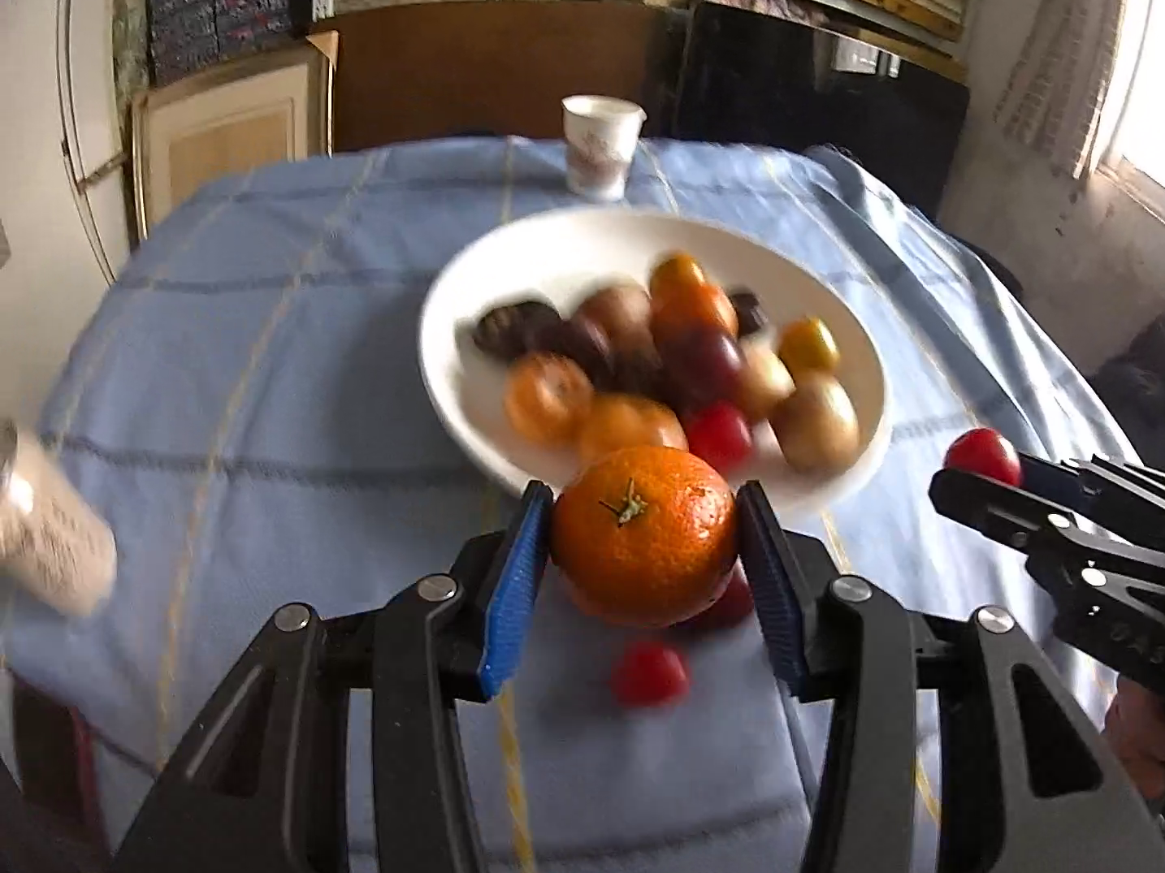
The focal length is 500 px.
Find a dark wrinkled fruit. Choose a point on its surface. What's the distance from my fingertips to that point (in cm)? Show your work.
Where the fingertips would meet: at (641, 502), depth ~ 13.1 cm
Dark wrinkled fruit: at (503, 329), depth ~ 25.3 cm
Ahead = object depth - fingertip depth = 25.3 - 13.1 = 12.2 cm
Right of the fingertips ~ -7.2 cm
Down from the fingertips ~ -5.7 cm
Total distance = sqrt(ahead**2 + right**2 + down**2) = sqrt(12.2**2 + (-7.2)**2 + (-5.7)**2) = 15.3 cm
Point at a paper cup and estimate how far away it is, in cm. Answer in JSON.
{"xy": [602, 127], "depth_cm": 39.2}
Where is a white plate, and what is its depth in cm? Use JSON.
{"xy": [557, 255], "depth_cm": 32.6}
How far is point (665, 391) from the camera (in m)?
0.221
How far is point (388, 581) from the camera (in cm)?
17.3
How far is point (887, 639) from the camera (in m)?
0.063
